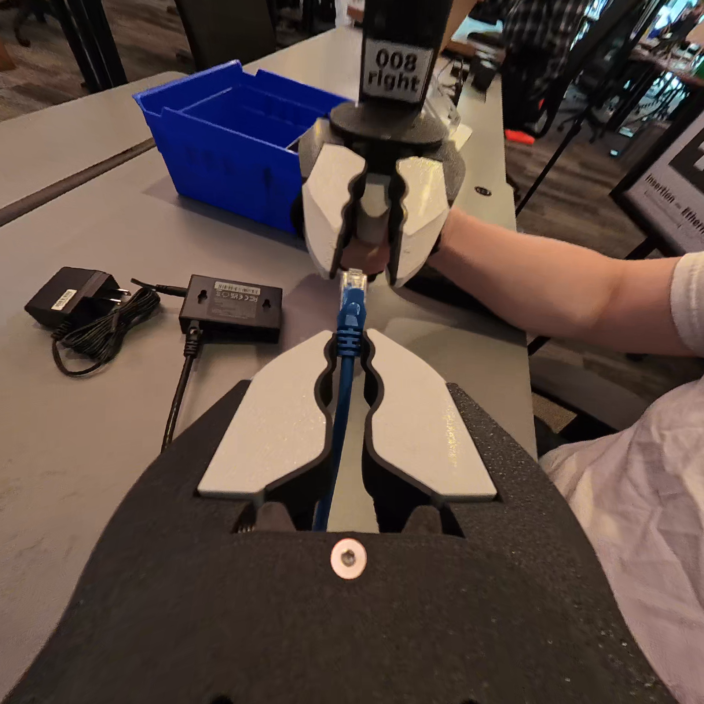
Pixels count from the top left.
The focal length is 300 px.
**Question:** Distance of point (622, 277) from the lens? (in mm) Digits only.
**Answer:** 303

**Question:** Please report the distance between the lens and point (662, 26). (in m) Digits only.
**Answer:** 3.526

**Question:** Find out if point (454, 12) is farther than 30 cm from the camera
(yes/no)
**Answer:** yes

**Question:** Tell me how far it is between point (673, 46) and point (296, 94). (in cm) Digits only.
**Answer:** 546.4

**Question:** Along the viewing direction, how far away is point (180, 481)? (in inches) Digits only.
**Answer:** 2.6

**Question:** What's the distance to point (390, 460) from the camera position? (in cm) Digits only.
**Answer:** 7.0

